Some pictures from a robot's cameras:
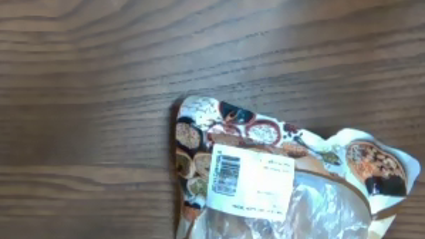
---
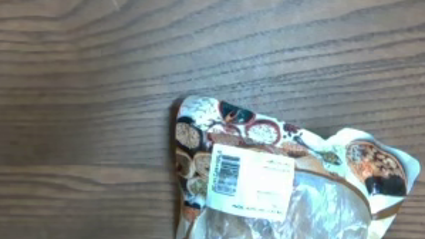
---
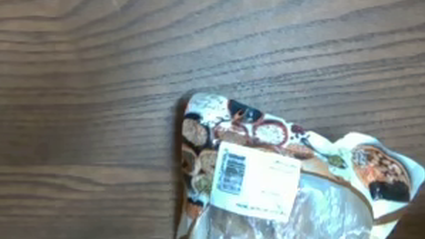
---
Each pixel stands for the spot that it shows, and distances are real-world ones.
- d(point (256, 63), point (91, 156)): 12.8 cm
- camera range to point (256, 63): 31.8 cm
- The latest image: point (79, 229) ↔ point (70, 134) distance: 6.4 cm
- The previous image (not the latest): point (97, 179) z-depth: 30.5 cm
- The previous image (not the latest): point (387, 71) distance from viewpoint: 33.1 cm
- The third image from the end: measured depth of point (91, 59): 30.3 cm
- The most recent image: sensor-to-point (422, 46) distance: 33.5 cm
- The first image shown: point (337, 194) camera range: 27.5 cm
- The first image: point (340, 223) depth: 27.6 cm
